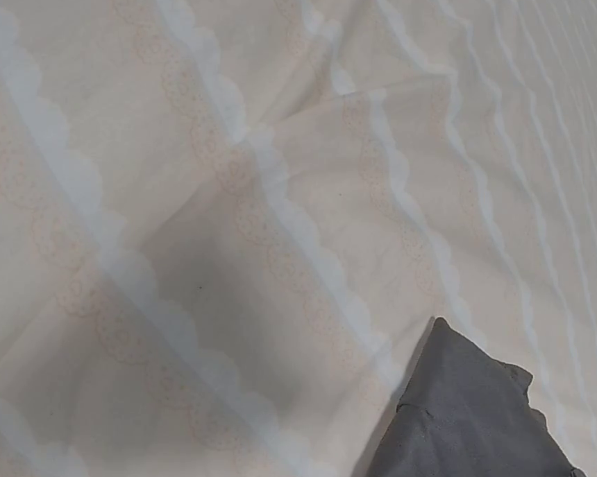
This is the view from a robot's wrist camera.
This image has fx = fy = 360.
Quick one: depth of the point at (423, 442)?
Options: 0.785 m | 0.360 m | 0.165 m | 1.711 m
0.165 m
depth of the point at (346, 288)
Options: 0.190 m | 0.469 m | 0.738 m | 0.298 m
0.190 m
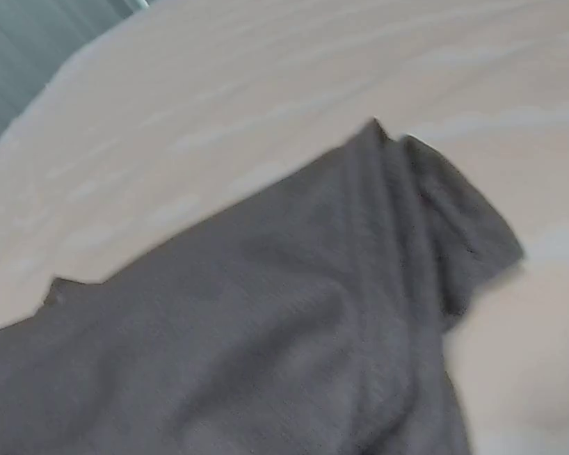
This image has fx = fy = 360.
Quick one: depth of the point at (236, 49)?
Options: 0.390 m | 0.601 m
0.390 m
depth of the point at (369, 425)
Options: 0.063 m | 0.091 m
0.091 m
